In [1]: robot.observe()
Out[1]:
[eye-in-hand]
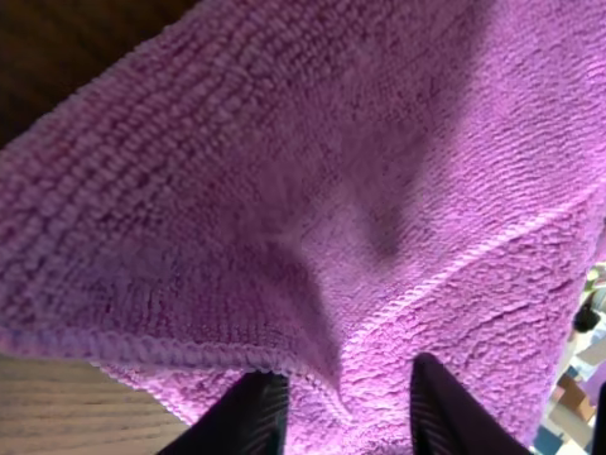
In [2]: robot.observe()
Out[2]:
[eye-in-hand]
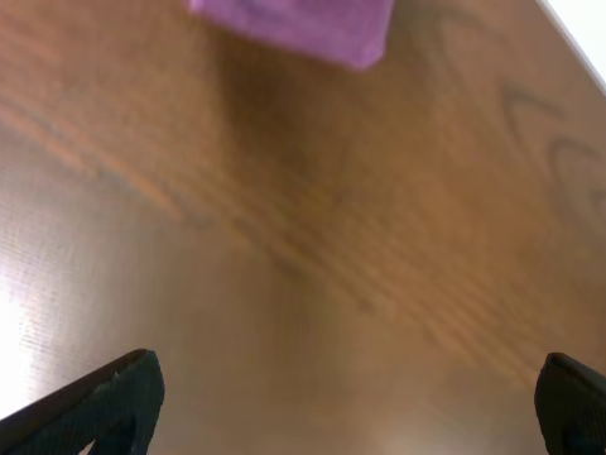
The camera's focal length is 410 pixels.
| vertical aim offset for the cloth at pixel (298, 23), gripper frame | Up 8 cm |
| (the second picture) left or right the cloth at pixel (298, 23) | Left |
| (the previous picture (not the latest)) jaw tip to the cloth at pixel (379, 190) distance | 4 cm |
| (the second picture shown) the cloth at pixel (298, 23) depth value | 28 cm |
